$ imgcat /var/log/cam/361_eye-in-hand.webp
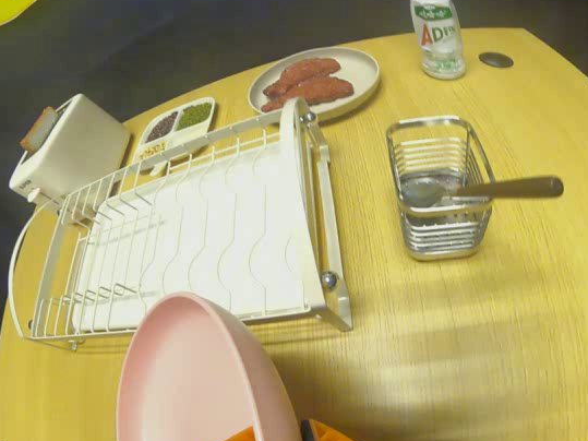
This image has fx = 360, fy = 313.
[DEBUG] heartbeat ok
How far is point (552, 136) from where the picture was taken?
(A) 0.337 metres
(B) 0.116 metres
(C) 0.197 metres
(A) 0.337 metres
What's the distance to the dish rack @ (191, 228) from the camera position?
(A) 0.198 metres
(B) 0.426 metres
(B) 0.426 metres
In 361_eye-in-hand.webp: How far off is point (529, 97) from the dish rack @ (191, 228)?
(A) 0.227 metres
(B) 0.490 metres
(B) 0.490 metres
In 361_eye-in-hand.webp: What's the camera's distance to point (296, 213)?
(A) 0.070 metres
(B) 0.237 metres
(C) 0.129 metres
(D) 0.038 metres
(B) 0.237 metres
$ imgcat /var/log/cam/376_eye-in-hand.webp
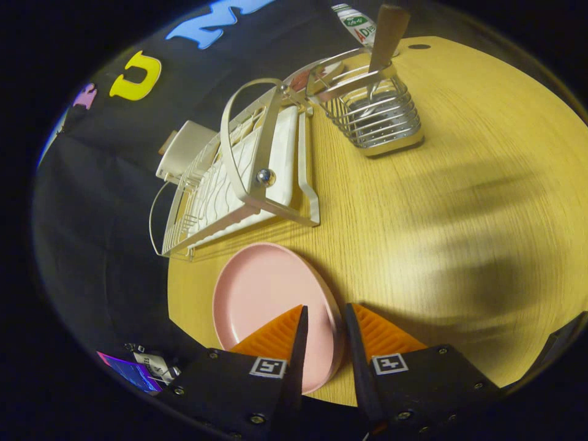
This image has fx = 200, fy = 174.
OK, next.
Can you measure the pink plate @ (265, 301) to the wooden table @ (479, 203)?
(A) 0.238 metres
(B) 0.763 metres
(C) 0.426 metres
(A) 0.238 metres
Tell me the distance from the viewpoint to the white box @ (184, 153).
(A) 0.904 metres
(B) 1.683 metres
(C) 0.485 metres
(C) 0.485 metres
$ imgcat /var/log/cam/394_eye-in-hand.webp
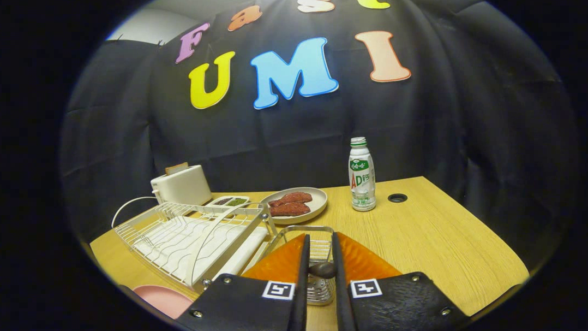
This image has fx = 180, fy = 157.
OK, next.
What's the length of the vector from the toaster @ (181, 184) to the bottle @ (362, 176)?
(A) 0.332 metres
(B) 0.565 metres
(B) 0.565 metres
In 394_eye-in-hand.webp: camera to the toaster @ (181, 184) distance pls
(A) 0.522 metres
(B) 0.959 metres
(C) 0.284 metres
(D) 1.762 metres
(A) 0.522 metres
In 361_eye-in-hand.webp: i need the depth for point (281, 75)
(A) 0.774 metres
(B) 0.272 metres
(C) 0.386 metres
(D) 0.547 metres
(D) 0.547 metres
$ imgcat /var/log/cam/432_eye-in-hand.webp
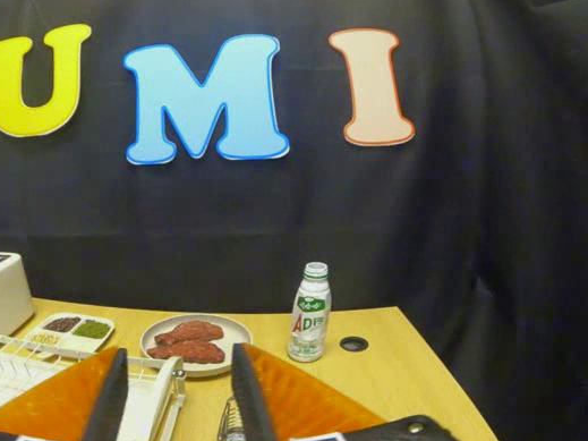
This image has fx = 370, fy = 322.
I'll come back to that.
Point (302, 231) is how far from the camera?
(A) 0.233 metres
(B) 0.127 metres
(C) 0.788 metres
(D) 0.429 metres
(C) 0.788 metres
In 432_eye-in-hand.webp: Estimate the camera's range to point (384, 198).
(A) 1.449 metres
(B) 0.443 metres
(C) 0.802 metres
(C) 0.802 metres
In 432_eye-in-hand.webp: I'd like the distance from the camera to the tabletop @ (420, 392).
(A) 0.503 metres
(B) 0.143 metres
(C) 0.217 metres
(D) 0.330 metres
(A) 0.503 metres
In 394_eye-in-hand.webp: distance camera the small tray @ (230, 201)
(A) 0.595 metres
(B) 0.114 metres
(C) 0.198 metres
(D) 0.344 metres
(A) 0.595 metres
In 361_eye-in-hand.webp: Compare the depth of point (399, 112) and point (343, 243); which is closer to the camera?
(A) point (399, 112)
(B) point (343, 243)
(B) point (343, 243)
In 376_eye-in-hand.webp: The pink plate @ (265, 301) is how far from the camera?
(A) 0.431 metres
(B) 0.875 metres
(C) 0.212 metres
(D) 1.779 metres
(C) 0.212 metres
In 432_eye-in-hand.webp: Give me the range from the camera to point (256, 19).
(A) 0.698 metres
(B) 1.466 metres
(A) 0.698 metres
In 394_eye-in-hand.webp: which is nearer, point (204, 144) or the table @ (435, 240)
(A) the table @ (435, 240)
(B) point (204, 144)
(A) the table @ (435, 240)
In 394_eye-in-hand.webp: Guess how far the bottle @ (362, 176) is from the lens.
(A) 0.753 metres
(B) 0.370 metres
(B) 0.370 metres
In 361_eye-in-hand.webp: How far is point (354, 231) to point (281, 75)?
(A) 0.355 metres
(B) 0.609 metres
(A) 0.355 metres
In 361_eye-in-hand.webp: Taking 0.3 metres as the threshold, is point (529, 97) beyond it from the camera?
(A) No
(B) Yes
(B) Yes
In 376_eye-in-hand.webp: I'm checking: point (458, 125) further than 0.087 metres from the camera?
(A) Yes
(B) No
(A) Yes
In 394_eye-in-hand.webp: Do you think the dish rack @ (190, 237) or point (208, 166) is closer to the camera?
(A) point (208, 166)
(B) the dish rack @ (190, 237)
(B) the dish rack @ (190, 237)
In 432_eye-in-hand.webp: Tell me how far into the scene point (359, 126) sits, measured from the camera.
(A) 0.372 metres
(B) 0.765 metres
(B) 0.765 metres
